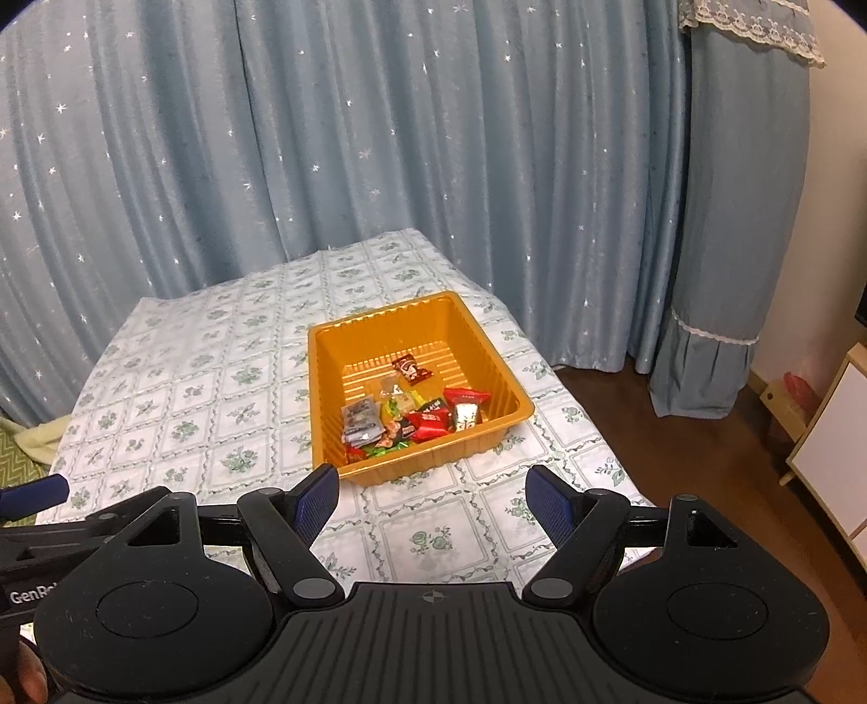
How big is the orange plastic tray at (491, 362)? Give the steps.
True size ≈ 21.9 cm
Opposite edges: (310, 415), (503, 360)
Apparent size = √((503 − 310)² + (415 − 360)²) = 201 px
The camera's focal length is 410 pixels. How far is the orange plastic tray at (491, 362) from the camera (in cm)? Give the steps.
Depth = focal length × true size ÷ apparent size = 410 × 21.9 ÷ 201 = 44.7 cm
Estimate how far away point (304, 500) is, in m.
0.101
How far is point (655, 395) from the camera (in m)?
1.438
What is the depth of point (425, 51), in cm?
79.1
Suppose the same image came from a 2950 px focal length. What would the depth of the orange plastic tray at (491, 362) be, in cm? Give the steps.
Depth = focal length × true size ÷ apparent size = 2950 × 21.9 ÷ 201 = 321.4 cm
